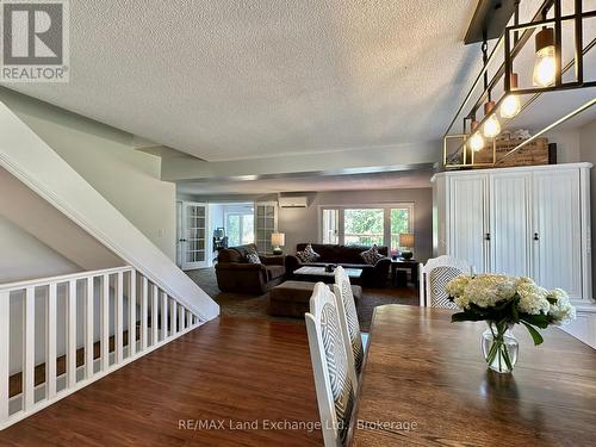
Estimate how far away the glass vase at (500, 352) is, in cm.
114.1
